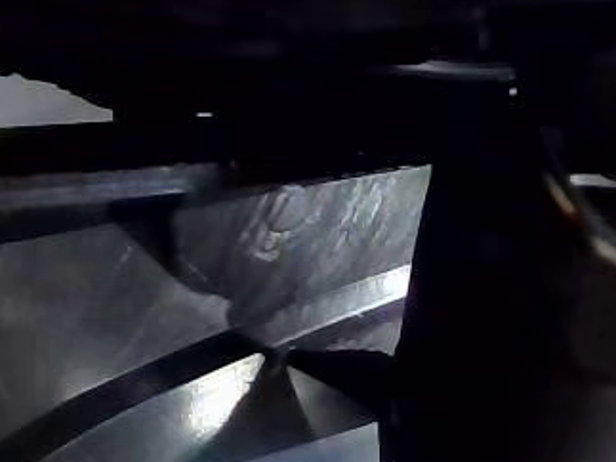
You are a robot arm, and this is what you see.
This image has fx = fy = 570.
Could you estimate how far point x=224, y=281 is from the camera? Use a full sentence. -> The range from the camera to point x=224, y=281 is 3.2 inches.
Could you estimate how far point x=159, y=440 is from the camera? Use a full sentence. -> The range from the camera to point x=159, y=440 is 3.4 inches.
Could you estimate how far point x=77, y=380 is from the camera? Use a full sentence. -> The range from the camera to point x=77, y=380 is 2.9 inches.
Could you estimate how far point x=260, y=407 is from the camera? Use a full sentence. -> The range from the camera to point x=260, y=407 is 3.6 inches.
Could you estimate how far point x=582, y=0 is from the camera? Use a full sentence. -> The range from the camera to point x=582, y=0 is 2.0 inches.
